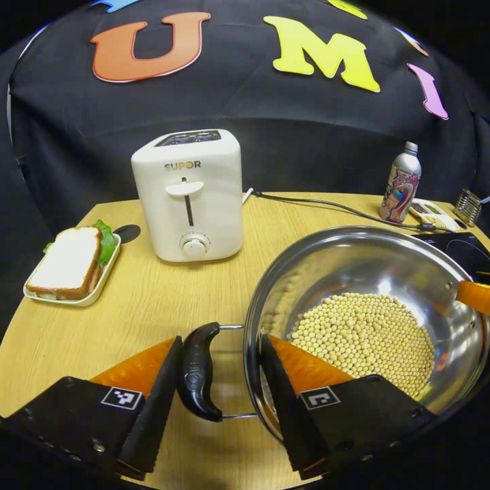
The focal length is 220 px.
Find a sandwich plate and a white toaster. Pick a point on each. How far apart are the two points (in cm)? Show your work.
Sandwich plate: pixel (90, 298), depth: about 20.3 cm
White toaster: pixel (187, 162), depth: about 18.5 cm
Gap in the image plane: about 19.3 cm
Depth gap = 20.3 - 18.5 = 1.8 cm
Total distance = sqrt(gap in the image plane^2 + depth gap^2) = sqrt(19.3^2 + 1.8^2) = 19.4 cm
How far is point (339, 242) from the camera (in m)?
0.191
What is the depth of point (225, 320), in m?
0.201
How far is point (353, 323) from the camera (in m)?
0.174
